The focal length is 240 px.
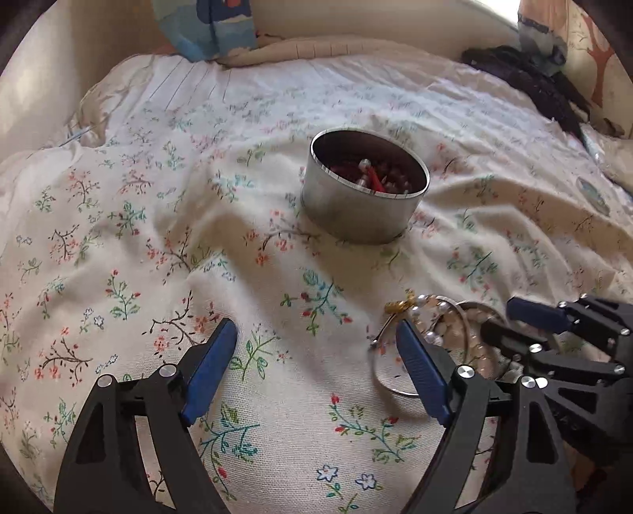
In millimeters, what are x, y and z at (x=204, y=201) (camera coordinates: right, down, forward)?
(-95, -49, 193)

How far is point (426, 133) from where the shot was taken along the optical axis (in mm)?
248

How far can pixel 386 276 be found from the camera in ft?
0.533

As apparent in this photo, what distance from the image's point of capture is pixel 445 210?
206mm

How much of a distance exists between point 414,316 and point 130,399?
0.154 metres

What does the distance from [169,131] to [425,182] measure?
346 millimetres

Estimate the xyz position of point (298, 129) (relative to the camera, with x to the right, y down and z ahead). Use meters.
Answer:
(-0.019, -0.152, 0.260)

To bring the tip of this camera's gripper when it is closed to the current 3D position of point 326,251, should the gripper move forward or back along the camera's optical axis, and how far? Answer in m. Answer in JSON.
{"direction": "forward", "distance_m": 0.042}

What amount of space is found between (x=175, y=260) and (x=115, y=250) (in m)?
0.070

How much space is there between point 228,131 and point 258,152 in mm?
118

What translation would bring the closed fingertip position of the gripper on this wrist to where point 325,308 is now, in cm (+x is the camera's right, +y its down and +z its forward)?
(0.6, -0.5, 0.9)

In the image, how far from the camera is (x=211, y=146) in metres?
0.278

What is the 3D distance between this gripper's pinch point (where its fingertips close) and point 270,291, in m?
0.034

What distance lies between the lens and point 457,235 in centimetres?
18.0

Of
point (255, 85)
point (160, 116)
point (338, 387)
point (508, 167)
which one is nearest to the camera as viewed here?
point (338, 387)

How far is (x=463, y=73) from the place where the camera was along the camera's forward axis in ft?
1.632

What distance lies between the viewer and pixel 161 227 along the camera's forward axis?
8.11 inches

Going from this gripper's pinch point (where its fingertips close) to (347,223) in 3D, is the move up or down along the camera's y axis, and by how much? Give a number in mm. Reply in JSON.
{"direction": "up", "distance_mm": 59}

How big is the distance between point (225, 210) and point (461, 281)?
0.184 m

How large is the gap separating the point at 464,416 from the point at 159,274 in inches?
8.65

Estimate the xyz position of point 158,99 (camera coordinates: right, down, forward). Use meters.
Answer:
(-0.367, -0.371, 0.394)

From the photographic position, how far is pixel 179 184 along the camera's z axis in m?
0.242

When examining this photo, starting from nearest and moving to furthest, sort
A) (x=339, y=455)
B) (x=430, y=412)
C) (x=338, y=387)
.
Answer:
1. (x=430, y=412)
2. (x=339, y=455)
3. (x=338, y=387)

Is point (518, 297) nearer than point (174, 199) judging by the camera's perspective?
Yes

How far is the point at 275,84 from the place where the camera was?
0.457m

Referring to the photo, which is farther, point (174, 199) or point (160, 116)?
point (160, 116)
